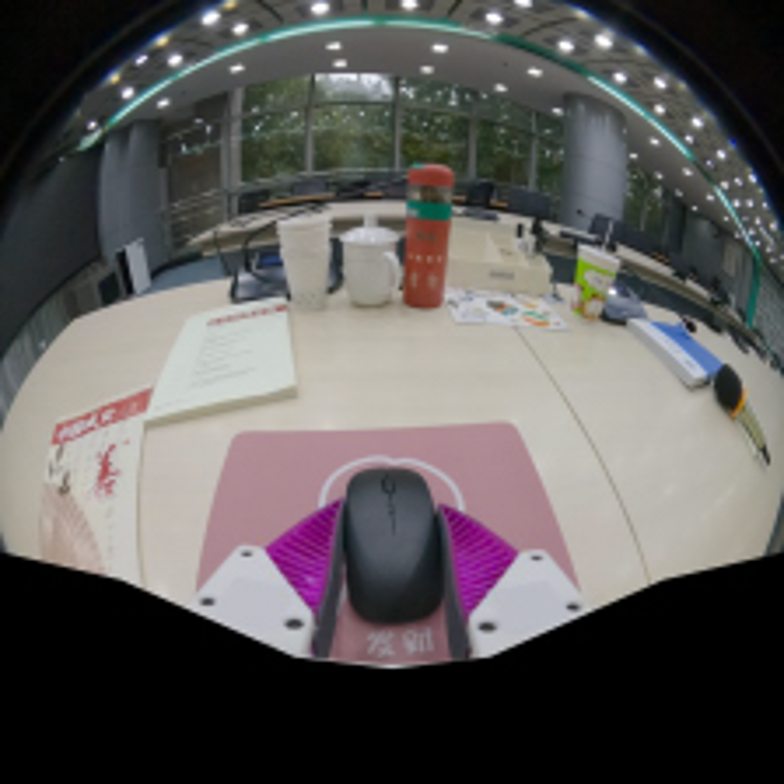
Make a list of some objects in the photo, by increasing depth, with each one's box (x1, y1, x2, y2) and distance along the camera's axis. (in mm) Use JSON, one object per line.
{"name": "pink mouse pad", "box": [200, 424, 578, 665], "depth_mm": 219}
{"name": "white paper notepad", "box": [147, 298, 298, 424], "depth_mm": 337}
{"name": "red bottle", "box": [402, 164, 455, 308], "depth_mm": 348}
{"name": "white paper cup", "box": [276, 214, 332, 312], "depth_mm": 378}
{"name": "white ceramic mug", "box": [343, 217, 402, 308], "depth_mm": 395}
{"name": "green and white cup", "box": [570, 245, 620, 322], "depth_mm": 418}
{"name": "colorful sticker sheet", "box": [444, 287, 567, 329], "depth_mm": 481}
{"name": "beige cardboard box", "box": [448, 220, 553, 298], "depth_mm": 549}

